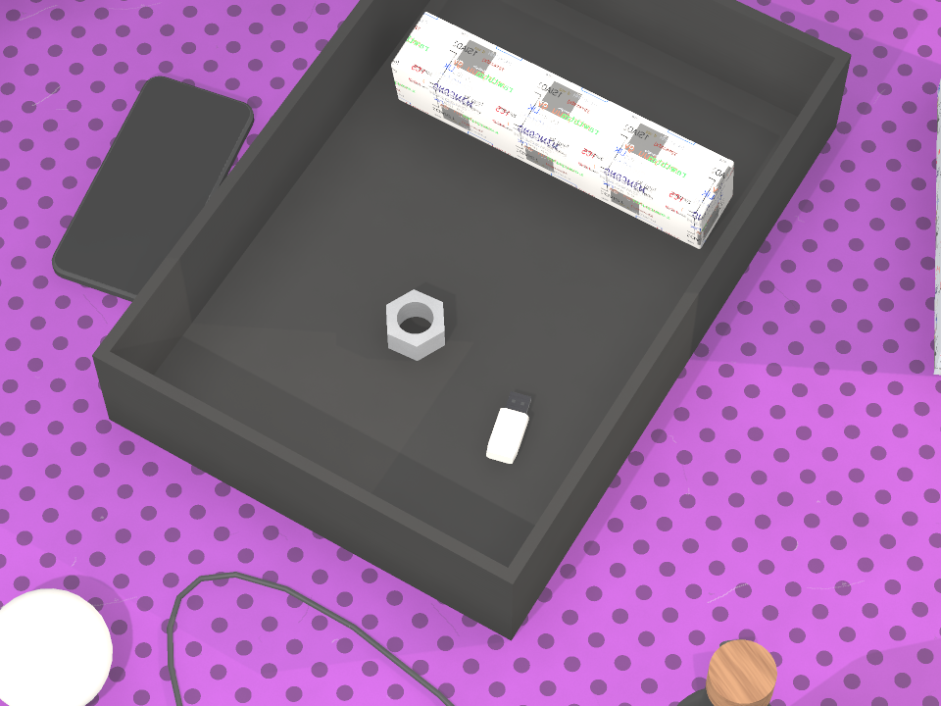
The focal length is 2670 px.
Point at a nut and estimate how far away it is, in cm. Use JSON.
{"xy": [411, 309], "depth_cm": 151.0}
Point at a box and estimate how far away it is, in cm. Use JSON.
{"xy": [564, 129], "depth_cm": 152.4}
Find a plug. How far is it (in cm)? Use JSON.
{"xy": [509, 428], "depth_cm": 147.4}
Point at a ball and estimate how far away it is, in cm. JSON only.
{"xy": [52, 650], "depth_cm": 135.6}
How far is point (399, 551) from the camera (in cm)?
141.0
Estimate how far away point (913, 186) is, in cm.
156.2
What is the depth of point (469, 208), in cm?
155.2
